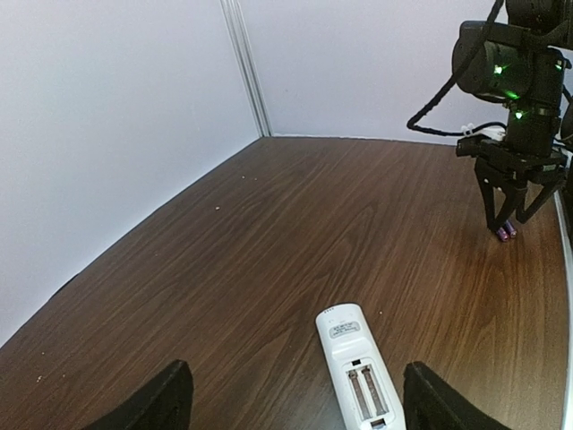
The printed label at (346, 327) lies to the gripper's right.
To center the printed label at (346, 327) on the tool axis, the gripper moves 4 cm to the right and 10 cm down.
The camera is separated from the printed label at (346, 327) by 25 cm.
